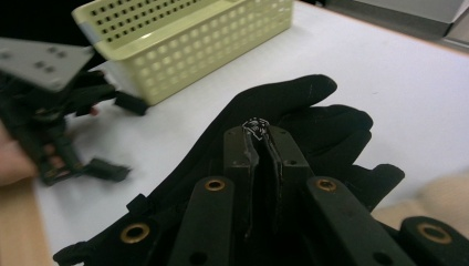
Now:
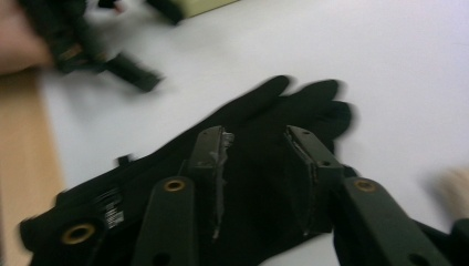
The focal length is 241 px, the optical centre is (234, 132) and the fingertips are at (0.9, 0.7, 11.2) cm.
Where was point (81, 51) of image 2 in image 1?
[62, 164]
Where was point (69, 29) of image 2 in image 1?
[51, 150]
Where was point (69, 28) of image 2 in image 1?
[51, 149]
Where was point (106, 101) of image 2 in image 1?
[89, 194]
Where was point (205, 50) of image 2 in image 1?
[167, 134]
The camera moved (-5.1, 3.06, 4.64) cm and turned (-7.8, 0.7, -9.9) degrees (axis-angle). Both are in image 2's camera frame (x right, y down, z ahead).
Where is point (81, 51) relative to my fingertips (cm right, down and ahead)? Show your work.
Match in image 1: (62, 164)
Lens distortion: small
Without the rotation = (62, 164) rotated by (7.8, -0.7, 9.9) degrees = (57, 101)
Shift in y = 101 − 51 = 50 px
Pixels from centre = 101 − 132 = -31 px
Depth = (focal length × move down − pixels from centre × move ahead) ÷ shift = (241 × 3.06 − (-31) × 4.64) ÷ 50 = (737.46 − (-143.84)) ÷ 50 = 881.3 ÷ 50 = 17.6 cm
Right of the camera ≈ -11.3 cm
Down from the camera ≈ -6.0 cm
From the fingertips = (right, down, depth) − fingertips = (-11.3, -6.0, 17.6) − (0.9, 0.7, 11.2) = (-12.2, -6.7, 6.4) cm
Is that point where the fingertips would close? no
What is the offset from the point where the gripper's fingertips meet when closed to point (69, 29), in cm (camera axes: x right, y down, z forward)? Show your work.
Match in image 1: (51, 150)
Lens distortion: small
Without the rotation = (51, 150) rotated by (7.8, -0.7, 9.9) degrees = (47, 85)
Shift in y = 85 − 29 = 56 px
Pixels from centre = 85 − 132 = -47 px
Depth = (focal length × move down − pixels from centre × move ahead) ÷ shift = (241 × 3.06 − (-47) × 4.64) ÷ 56 = (737.46 − (-218.08)) ÷ 56 = 955.54 ÷ 56 = 17.1 cm
Right of the camera = (x − centre x) × depth ÷ focal length = (69 − 234) × 17.1 ÷ 241 = -11.7 cm
Down from the camera = (y − centre y) × depth ÷ focal length = (29 − 132) × 17.1 ÷ 241 = -7.3 cm
From the fingertips = (right, down, depth) − fingertips = (-11.7, -7.3, 17.1) − (0.9, 0.7, 11.2) = (-12.6, -8.0, 5.9) cm
Is that point where the fingertips would close? no
